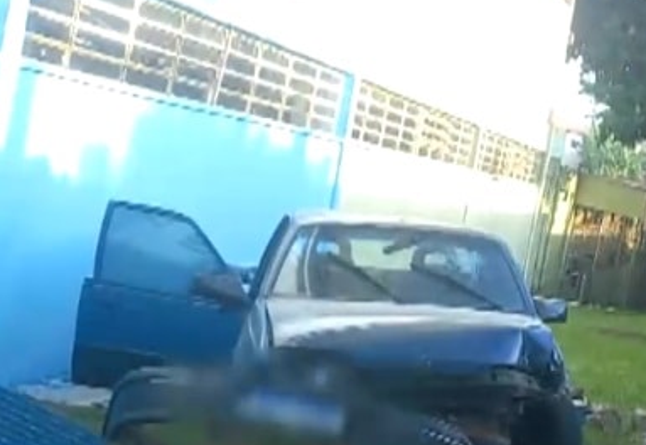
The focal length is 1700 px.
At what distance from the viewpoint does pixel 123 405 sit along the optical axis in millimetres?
8148

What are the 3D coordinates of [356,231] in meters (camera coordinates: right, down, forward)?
(0.19, 0.05, 9.71)

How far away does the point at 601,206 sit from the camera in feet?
115

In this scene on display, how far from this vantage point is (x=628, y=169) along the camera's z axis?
213 ft

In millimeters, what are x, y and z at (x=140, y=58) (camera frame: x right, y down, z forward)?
(-1232, -1115, 11682)

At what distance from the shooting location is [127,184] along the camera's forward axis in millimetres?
11707

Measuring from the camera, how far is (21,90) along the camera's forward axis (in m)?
9.92

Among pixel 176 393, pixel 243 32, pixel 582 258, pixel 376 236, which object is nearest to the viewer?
pixel 176 393

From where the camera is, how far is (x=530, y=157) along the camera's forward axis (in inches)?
1200

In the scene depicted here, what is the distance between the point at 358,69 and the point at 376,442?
29.6 feet

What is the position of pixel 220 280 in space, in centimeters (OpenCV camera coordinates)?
(-55, 31, 912)

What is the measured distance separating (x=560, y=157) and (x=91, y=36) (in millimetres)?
24521

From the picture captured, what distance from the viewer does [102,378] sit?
33.4 ft

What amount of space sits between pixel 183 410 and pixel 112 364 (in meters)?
2.09

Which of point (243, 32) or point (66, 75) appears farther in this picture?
point (243, 32)

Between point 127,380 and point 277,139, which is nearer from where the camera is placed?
point 127,380

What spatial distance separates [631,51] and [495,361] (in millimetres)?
22383

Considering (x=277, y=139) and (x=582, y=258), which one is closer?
(x=277, y=139)

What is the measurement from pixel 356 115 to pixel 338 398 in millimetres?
9182

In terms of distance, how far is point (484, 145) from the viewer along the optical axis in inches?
1006

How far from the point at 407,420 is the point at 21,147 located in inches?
130

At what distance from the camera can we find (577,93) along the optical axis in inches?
1331

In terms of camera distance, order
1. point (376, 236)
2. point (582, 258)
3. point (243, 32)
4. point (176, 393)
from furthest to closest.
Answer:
1. point (582, 258)
2. point (243, 32)
3. point (376, 236)
4. point (176, 393)
